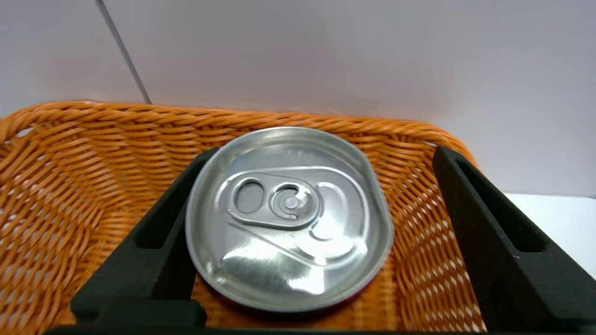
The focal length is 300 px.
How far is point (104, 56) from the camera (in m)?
0.168
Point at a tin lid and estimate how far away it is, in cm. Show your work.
Position in the image: (290, 227)
Endpoints: (187, 244), (383, 196)
Span in pixels = sqrt((383 - 187)^2 + (244 - 196)^2) = 202 px
True span ≈ 5.3 cm
Depth = focal length * true span / span in pixels = 300 * 5.3 / 202 = 7.9 cm
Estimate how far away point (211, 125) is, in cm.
19.2
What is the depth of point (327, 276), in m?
0.074
